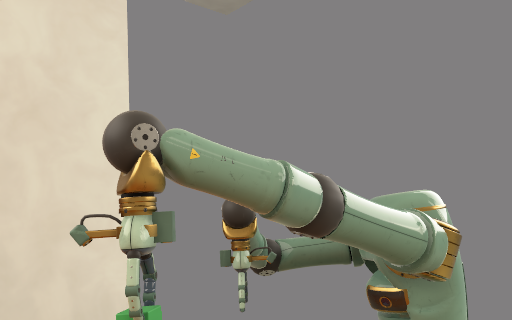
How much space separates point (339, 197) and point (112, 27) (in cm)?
350.5

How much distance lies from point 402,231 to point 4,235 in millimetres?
2939

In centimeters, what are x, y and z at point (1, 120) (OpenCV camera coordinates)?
(-163.7, -25.4, 306.6)

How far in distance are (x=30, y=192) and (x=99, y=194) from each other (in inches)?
18.71

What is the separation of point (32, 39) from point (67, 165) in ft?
2.936

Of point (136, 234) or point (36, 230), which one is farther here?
point (36, 230)

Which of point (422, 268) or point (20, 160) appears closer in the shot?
point (422, 268)

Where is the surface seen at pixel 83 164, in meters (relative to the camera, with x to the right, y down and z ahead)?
(-1.230, 0.032, 3.399)

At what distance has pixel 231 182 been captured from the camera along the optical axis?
518mm

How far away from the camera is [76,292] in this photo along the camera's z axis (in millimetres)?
3241

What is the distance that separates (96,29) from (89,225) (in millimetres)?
1473

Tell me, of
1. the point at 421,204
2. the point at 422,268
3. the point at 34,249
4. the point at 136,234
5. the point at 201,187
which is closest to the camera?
the point at 136,234

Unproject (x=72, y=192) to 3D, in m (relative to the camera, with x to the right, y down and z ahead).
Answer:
(-1.277, 0.226, 3.317)

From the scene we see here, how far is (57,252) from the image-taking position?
3.192m

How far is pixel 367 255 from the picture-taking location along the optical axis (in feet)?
3.004

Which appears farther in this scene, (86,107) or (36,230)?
(86,107)

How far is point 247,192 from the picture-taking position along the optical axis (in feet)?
1.735

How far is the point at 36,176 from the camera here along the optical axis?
316.6 centimetres

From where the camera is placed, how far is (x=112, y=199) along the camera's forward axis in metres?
3.513

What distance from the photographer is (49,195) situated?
126.27 inches

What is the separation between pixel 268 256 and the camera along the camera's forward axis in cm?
90.3

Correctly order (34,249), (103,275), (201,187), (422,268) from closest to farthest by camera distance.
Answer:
(201,187)
(422,268)
(34,249)
(103,275)

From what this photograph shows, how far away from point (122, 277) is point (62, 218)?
621 mm
